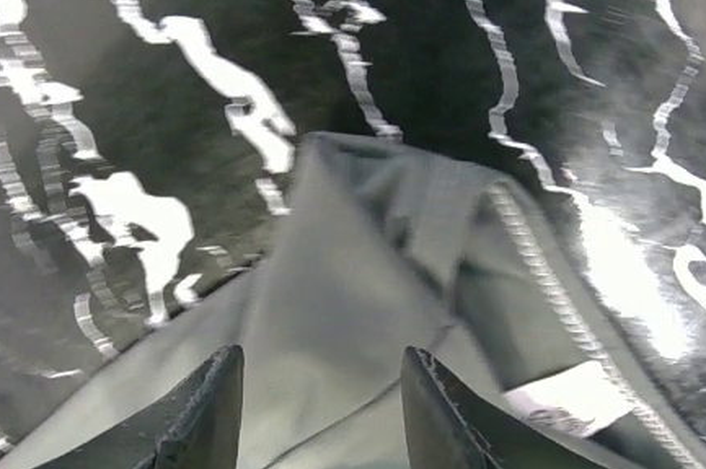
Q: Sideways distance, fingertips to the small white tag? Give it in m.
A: 0.077 m right
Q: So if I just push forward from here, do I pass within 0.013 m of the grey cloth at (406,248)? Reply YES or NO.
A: NO
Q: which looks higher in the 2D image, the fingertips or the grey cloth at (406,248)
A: the grey cloth at (406,248)
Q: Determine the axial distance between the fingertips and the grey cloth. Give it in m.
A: approximately 0.038 m
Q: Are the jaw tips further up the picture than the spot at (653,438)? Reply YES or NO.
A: YES
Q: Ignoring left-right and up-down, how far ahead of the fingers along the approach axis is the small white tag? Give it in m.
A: approximately 0.014 m
